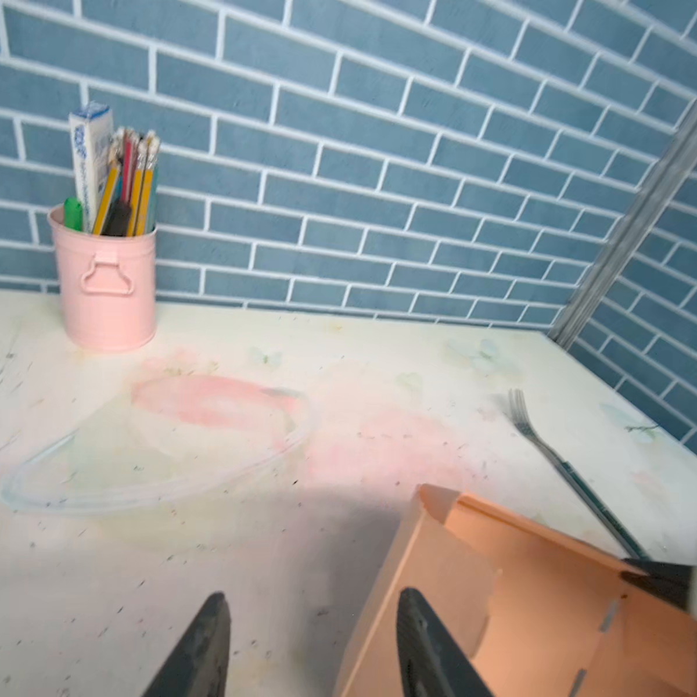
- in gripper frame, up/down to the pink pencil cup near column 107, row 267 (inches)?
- up: 0.4 inches
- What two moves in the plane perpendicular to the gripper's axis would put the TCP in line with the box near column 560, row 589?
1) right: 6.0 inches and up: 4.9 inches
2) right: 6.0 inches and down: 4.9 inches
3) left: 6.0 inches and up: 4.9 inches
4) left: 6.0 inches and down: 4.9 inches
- 2
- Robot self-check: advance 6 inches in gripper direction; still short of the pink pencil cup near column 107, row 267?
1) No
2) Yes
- 2
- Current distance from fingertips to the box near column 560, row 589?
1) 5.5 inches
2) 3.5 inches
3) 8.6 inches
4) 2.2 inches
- 3
